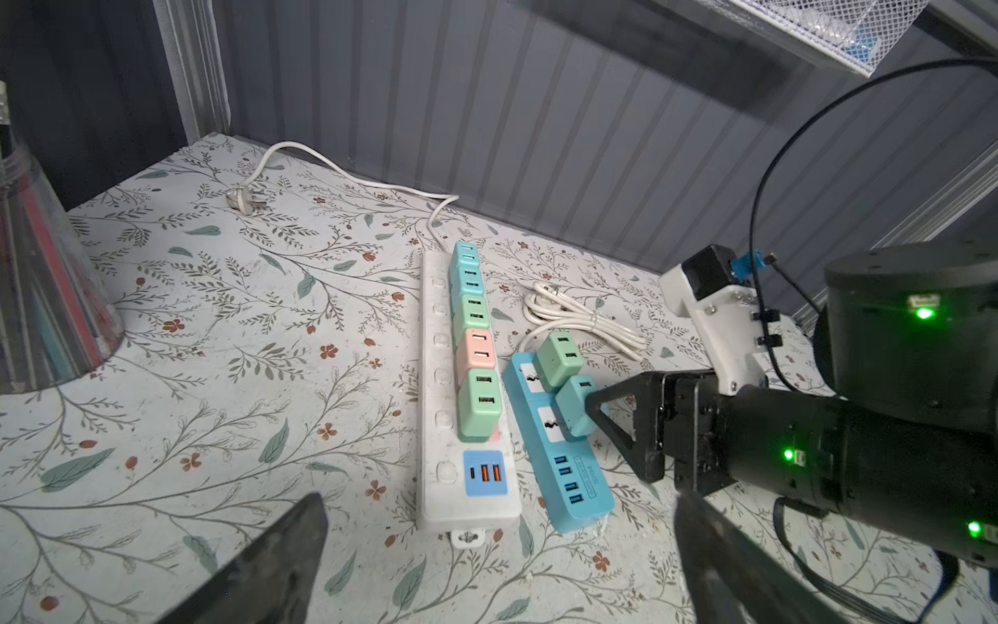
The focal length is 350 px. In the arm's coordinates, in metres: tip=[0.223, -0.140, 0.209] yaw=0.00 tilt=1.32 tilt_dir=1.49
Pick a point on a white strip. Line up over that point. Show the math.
White strip: at (435, 378)
Where the gripper would land: below the picture
Offset right in the picture ≈ -0.004 m
Offset up in the picture ≈ 0.169 m
Picture right, in the arm's axes = (cos(yaw), sin(yaw)) = (cos(0.00), sin(0.00)) = (1.000, 0.000)
Picture up, in the arm's axes = (-sin(yaw), cos(yaw)) = (0.000, 1.000)
Move = offset right × picture right + offset up × picture up = -0.004 × (1.000, 0.000) + 0.169 × (0.000, 1.000) = (-0.004, 0.169) m
Goal = tip + move = (0.223, -0.140) + (-0.004, 0.169) = (0.219, 0.029) m
Distance to move = √((-0.004)² + 0.169²) = 0.169 m
Already lined up (within 0.02 m)? 0.169 ≥ 0.02, so no
